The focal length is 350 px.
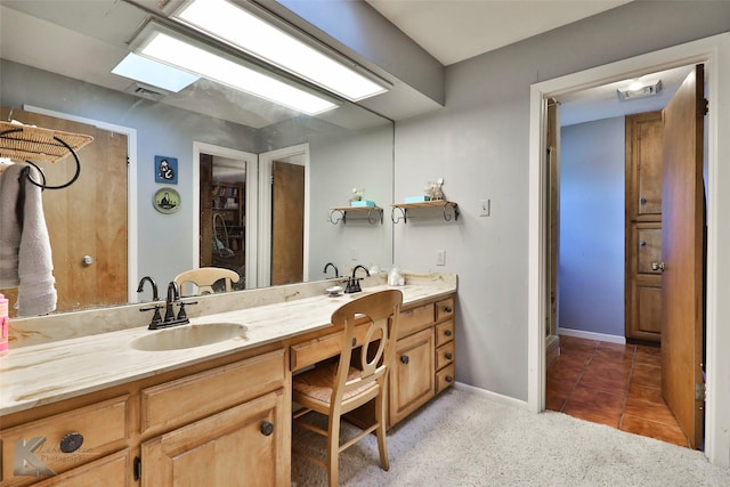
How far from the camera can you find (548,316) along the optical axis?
3346 mm

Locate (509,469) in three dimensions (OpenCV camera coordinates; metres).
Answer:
(0.71, 1.12, 1.71)

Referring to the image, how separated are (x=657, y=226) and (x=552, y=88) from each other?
97.2 inches

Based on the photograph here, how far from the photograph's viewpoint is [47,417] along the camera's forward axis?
847mm

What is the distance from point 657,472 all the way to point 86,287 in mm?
2732

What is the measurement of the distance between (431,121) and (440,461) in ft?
7.44

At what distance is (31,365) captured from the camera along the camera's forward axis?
3.36 feet

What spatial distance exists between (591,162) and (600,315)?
1.73m

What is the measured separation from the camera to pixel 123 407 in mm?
963

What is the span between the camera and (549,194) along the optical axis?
3240mm

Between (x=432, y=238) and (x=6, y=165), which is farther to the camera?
(x=432, y=238)

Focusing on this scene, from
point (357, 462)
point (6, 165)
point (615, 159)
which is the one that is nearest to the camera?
point (6, 165)

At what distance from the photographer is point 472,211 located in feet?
8.21

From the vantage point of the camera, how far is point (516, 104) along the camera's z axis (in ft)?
7.63

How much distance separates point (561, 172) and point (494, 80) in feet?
7.34

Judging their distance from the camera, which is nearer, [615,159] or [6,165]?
[6,165]

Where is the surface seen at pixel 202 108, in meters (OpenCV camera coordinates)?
(-0.85, -0.70, 1.80)

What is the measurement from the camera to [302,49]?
1.78 m

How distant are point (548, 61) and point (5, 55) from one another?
8.81 feet

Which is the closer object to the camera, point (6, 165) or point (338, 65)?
point (6, 165)

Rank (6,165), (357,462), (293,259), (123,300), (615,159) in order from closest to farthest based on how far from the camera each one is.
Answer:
(6,165)
(123,300)
(357,462)
(293,259)
(615,159)

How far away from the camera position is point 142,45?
1.54 metres

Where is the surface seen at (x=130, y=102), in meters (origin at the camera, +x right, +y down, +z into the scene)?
(-1.03, -0.62, 1.52)
